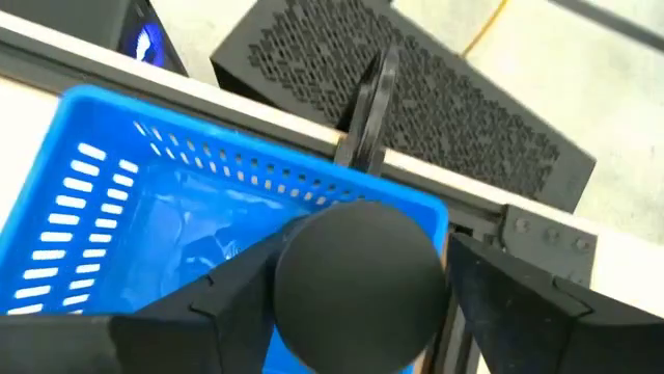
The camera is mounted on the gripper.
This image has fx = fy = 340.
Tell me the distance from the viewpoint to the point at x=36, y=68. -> Approx. 6.0 in
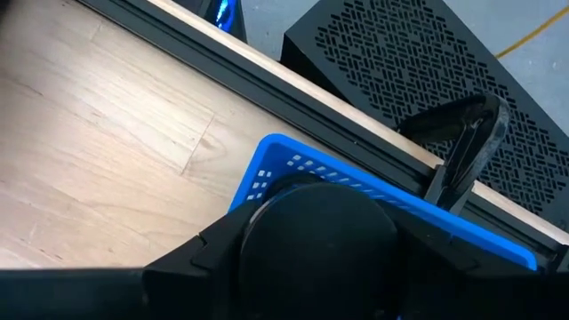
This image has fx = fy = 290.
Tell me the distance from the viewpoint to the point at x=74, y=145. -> Approx. 7.3 in
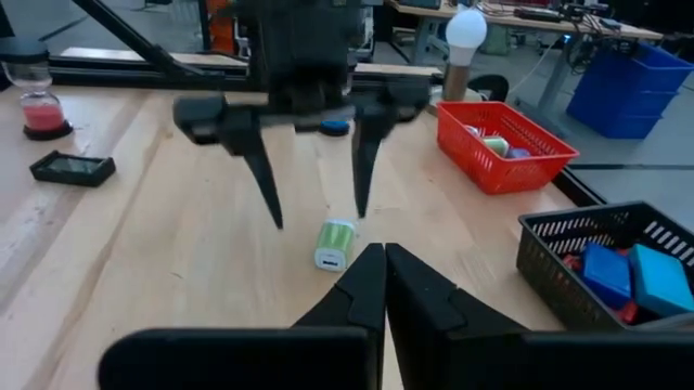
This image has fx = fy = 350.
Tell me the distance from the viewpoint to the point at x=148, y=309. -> Approx. 9.9 in
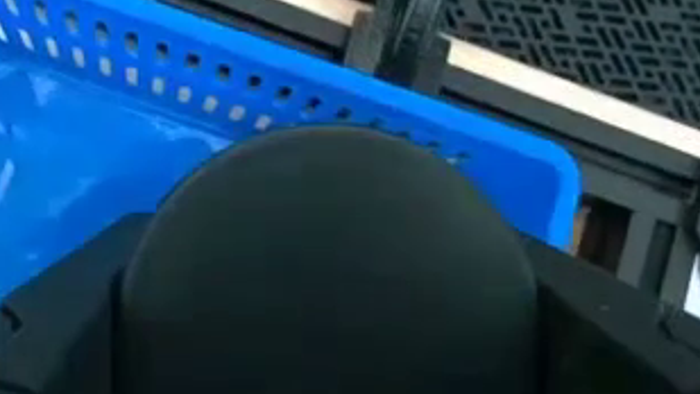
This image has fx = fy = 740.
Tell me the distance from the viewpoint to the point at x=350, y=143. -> Approx. 3.2 in
